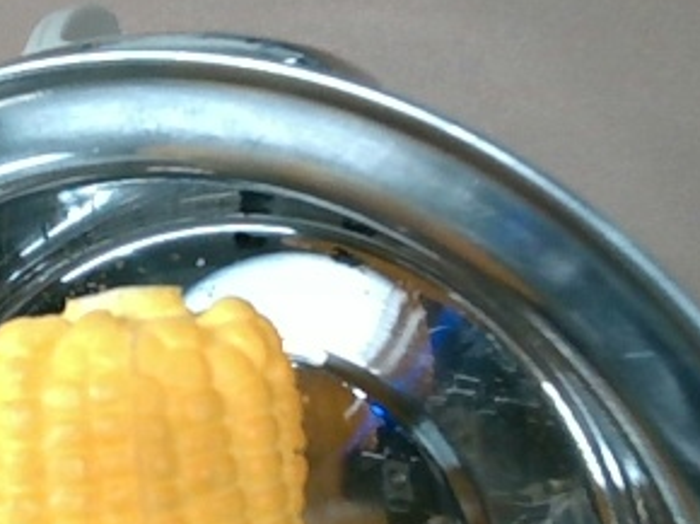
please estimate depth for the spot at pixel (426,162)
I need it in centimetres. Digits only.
15.2
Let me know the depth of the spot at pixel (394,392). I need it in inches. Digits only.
7.2
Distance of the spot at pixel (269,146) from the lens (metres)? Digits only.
0.155
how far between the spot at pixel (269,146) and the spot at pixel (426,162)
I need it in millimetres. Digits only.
26
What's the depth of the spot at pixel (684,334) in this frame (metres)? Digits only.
0.146
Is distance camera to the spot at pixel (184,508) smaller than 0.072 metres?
No.
